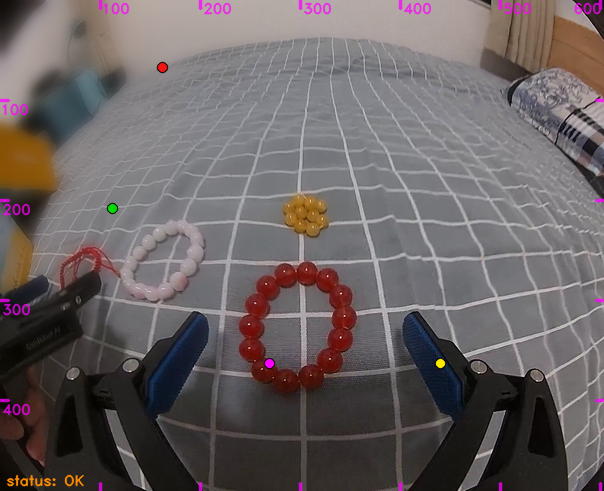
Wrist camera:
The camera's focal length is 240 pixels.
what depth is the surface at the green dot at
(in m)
0.213 metres

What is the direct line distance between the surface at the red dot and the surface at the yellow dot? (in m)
1.280 metres

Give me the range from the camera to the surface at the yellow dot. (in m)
0.070 metres

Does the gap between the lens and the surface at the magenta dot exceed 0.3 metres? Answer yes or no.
No

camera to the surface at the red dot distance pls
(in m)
0.735 metres

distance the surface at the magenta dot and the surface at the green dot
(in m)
0.245 metres

